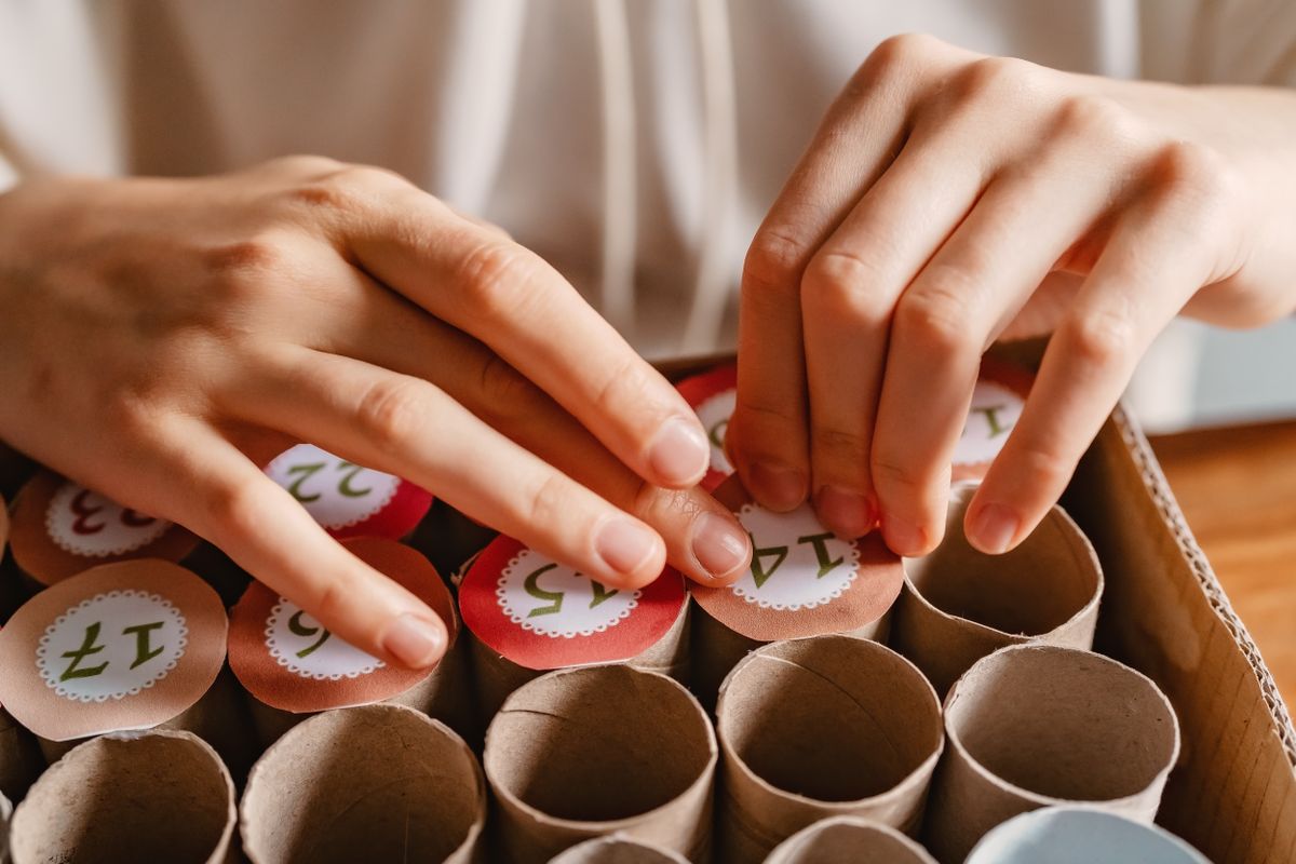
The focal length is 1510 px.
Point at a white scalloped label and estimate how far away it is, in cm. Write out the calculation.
Pixel: (111, 645)
Opposite edges: (38, 669), (184, 622)
Apparent span = sqrt((184 - 38)^2 + (669 - 622)^2) = 153 px
Real span ≈ 3.0 cm
Distance = focal length * real span / apparent span = 1510 * 3.0 / 153 = 29.6 cm
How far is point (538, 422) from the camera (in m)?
0.309
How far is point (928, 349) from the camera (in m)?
0.278
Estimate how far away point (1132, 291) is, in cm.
27.8
